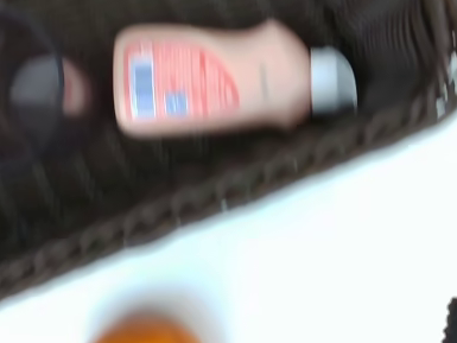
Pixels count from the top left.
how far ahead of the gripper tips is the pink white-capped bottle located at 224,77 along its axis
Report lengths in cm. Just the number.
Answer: 22.3
